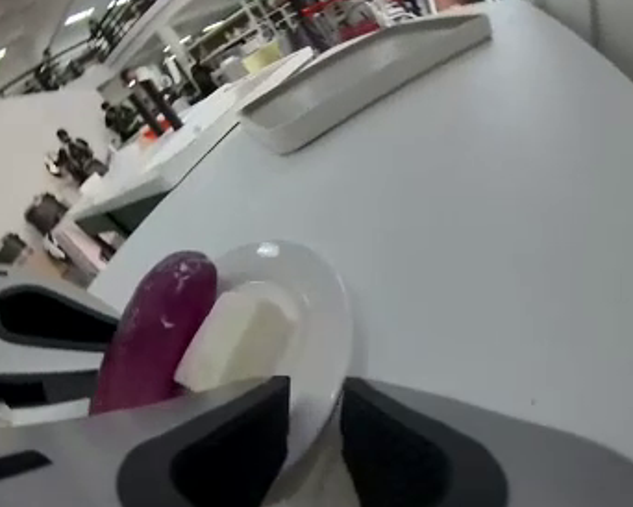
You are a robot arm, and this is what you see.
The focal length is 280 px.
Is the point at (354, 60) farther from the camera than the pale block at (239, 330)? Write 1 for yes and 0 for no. 1
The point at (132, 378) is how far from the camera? 0.125 m.
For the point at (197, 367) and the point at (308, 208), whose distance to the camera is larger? The point at (308, 208).
